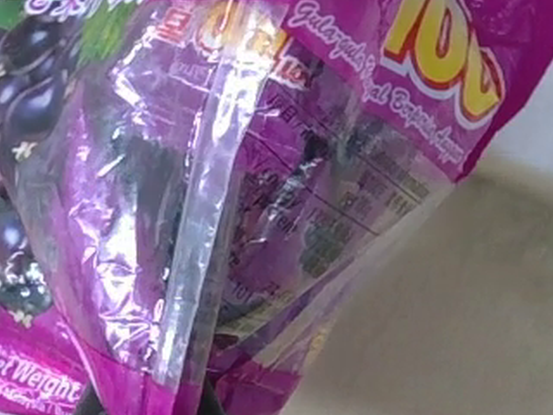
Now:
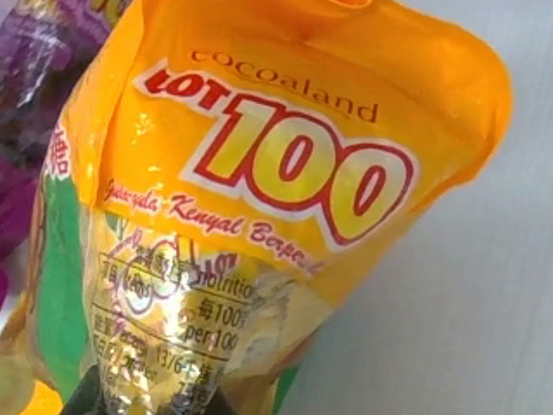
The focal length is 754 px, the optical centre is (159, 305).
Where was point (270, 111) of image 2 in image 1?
moved
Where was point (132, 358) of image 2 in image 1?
moved
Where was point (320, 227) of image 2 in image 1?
moved
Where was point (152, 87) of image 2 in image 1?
moved
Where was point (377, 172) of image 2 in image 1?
moved
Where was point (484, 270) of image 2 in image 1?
out of view
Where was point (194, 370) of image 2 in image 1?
moved
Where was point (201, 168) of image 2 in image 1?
moved
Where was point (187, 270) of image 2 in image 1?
moved
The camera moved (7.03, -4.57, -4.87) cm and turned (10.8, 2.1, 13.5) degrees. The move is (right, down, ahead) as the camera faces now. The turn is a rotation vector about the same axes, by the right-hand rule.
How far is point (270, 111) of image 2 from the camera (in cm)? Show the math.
In image 1: it moved, so can't triangulate
Depth ≈ 10.3 cm
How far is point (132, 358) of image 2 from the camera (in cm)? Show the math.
In image 1: it moved, so can't triangulate
Depth ≈ 10.5 cm
